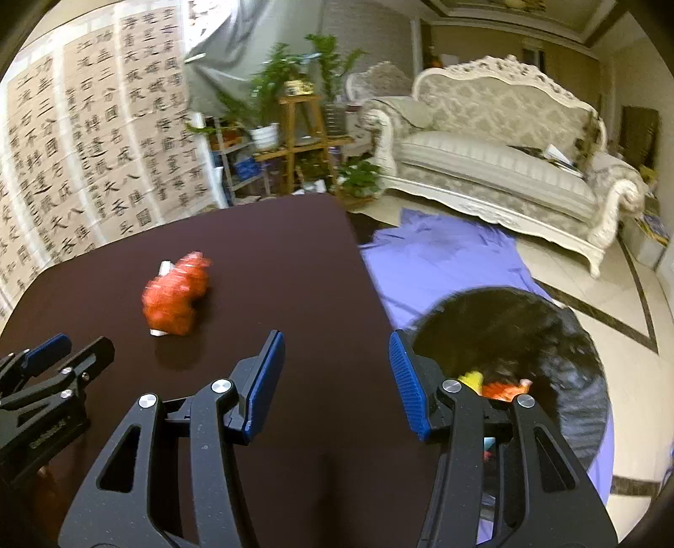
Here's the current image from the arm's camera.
Relative to the camera, the spot at 484,186 sits at a depth of 1.25 m.
The distance between the lens and the spot at 258,196 is 1.60 m.
From the viewpoint of this photo, the spot at 367,418 is 0.13 m away.
Of the spot at 477,368 and the spot at 490,199, the one sitting further away is the spot at 490,199.
The camera sees the spot at 391,216 at a depth of 1.55 m.
As far as I can tell, the spot at 440,65 is 3.35 m from the camera.
The 3D distance between the spot at 258,196 and the spot at 367,418 comes to 1.67 m.
In the real scene, the spot at 484,186 and the spot at 490,199 are separated by 0.08 m, point to point.
